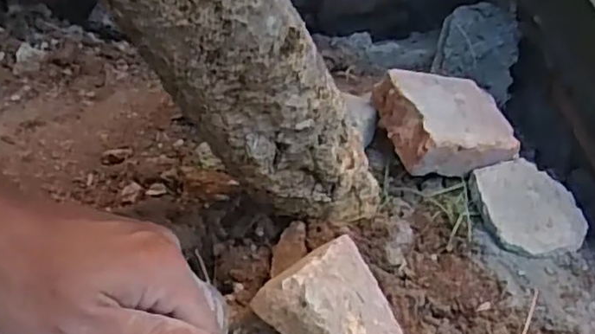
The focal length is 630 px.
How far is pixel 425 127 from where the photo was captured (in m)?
0.61

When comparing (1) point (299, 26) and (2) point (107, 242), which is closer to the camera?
(2) point (107, 242)

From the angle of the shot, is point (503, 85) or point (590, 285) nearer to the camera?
point (590, 285)

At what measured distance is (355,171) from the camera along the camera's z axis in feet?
1.78

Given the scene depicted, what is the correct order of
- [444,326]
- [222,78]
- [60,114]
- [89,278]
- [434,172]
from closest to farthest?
[89,278] < [222,78] < [444,326] < [434,172] < [60,114]

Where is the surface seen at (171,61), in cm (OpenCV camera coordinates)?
(-7.2, -6.0, 36.7)

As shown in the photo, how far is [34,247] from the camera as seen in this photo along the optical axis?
25.8 cm

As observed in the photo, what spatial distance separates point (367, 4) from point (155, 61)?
0.69 metres

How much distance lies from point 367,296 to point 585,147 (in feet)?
1.36

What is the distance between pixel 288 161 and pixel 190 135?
0.26 m

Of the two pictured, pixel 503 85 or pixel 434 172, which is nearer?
pixel 434 172

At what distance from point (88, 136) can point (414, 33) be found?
0.53 m

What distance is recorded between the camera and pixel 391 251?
1.876 feet

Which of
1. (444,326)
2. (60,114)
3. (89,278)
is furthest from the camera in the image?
(60,114)

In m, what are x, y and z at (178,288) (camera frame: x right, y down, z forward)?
(-0.051, 0.052, 0.269)

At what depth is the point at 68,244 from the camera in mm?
261

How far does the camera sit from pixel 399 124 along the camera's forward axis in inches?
25.20

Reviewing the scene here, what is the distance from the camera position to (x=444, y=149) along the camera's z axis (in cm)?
60.5

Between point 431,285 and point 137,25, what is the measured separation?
35.3cm

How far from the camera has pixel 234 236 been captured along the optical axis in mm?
544

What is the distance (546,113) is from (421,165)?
289 mm

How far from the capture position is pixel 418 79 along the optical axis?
0.67m

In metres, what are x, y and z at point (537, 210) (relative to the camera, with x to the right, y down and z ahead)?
(0.238, 0.043, 0.625)
